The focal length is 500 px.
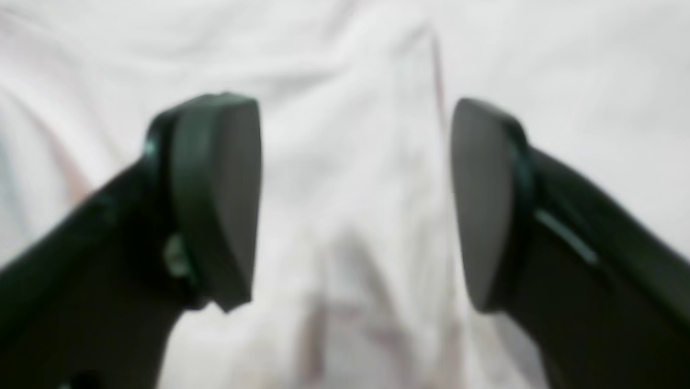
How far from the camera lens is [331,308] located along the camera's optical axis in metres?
0.15

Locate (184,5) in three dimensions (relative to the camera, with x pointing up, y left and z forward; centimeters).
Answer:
(7.4, 6.3, 19.4)

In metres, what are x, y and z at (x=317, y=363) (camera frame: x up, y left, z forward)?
(-0.049, 0.008, 0.148)

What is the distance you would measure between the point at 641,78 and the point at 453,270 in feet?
0.23

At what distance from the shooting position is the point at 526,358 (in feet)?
0.42

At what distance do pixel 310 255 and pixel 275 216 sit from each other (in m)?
0.02

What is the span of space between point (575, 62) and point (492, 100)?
0.02 metres

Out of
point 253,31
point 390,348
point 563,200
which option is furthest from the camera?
point 253,31

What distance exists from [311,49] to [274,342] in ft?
0.31

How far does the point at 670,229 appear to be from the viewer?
118 mm

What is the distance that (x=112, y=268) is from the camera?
75 mm

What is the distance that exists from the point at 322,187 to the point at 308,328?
0.139 feet

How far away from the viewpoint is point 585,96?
0.13 m

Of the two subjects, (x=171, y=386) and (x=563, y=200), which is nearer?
(x=563, y=200)

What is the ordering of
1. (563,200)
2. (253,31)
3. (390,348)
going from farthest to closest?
(253,31)
(390,348)
(563,200)

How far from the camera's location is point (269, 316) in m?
0.16

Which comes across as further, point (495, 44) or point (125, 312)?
point (495, 44)

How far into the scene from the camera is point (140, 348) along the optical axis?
3.21 inches

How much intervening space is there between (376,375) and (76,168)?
0.14 m

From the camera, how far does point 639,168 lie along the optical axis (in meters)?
0.12

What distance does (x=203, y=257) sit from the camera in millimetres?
91

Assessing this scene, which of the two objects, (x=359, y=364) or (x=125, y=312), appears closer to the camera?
(x=125, y=312)

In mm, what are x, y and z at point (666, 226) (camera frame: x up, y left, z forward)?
(-8, -77, 119)
